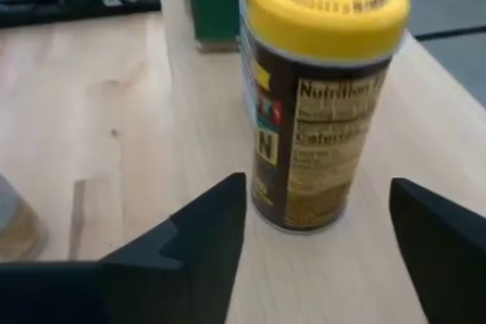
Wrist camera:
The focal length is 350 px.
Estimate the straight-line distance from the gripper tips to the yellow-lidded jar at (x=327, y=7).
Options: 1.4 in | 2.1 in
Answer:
2.1 in
